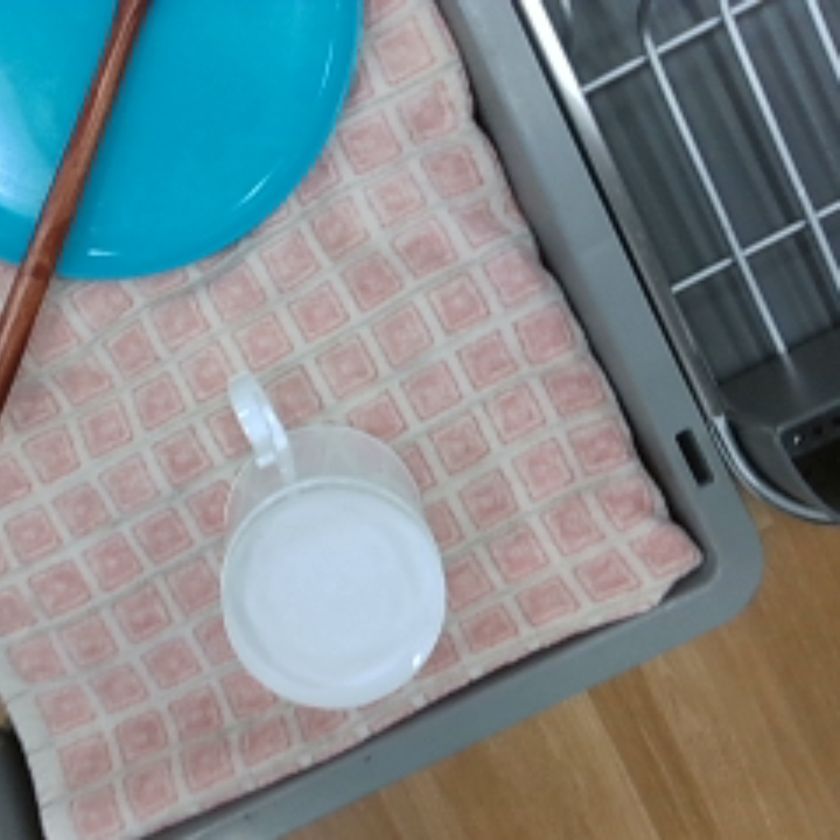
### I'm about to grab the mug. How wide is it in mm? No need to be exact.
62 mm.

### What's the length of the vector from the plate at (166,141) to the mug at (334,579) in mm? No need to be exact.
160 mm.

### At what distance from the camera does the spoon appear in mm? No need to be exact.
356 mm.

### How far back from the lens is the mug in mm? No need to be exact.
313 mm.

